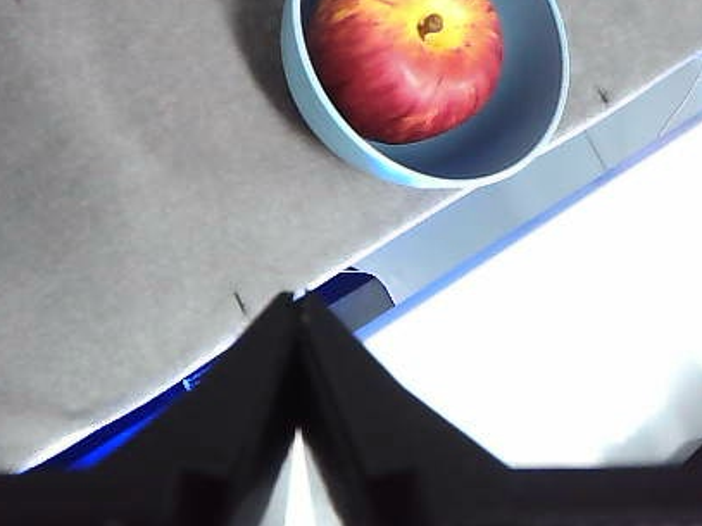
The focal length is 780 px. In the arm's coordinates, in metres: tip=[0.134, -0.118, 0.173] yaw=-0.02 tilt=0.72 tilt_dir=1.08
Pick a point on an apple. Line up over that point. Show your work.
Apple: pixel (404, 35)
Going straight down, the gripper lands at: (122, 366)
Offset right in the picture ≈ 0.083 m
Offset up in the picture ≈ 0.112 m
Picture right, in the arm's axes = (cos(yaw), sin(yaw)) = (cos(-0.02), sin(-0.02)) = (1.000, -0.020)
Picture up, in the arm's axes = (-sin(yaw), cos(yaw)) = (0.020, 1.000)
Move = offset right · picture right + offset up · picture up = 0.083 · (1.000, -0.020) + 0.112 · (0.020, 1.000) = (0.085, 0.110) m
New position = tip + move = (0.134, -0.118) + (0.085, 0.110) = (0.219, -0.008) m
Distance to move = √(0.085² + 0.110²) = 0.139 m
Already lined up (within 0.02 m)? 0.139 ≥ 0.02, so no
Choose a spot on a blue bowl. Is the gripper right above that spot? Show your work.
Blue bowl: pixel (487, 147)
Going straight down, the gripper lands at: (122, 366)
Offset right in the picture ≈ 0.134 m
Offset up in the picture ≈ 0.084 m
Picture right, in the arm's axes = (cos(yaw), sin(yaw)) = (cos(-0.02), sin(-0.02)) = (1.000, -0.020)
Picture up, in the arm's axes = (-sin(yaw), cos(yaw)) = (0.020, 1.000)
Move = offset right · picture right + offset up · picture up = 0.134 · (1.000, -0.020) + 0.084 · (0.020, 1.000) = (0.136, 0.081) m
New position = tip + move = (0.134, -0.118) + (0.136, 0.081) = (0.270, -0.037) m
Distance to move = √(0.136² + 0.081²) = 0.158 m
Lined up (within 0.02 m)? 0.158 ≥ 0.02, so no
